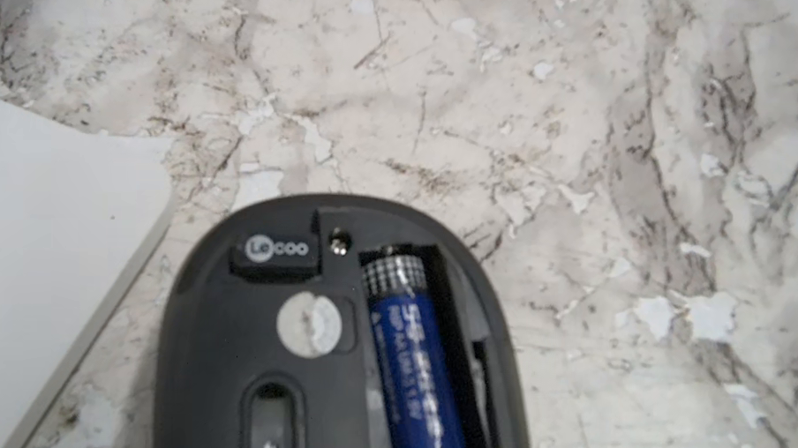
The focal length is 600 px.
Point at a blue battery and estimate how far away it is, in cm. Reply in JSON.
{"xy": [417, 389], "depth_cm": 8.8}
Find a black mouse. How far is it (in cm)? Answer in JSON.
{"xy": [339, 406], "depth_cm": 8.6}
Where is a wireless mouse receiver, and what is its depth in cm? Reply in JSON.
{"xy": [278, 253], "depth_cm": 9.6}
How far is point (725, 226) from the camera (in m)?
0.139
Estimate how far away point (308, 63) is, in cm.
17.0
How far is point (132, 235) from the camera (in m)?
0.140
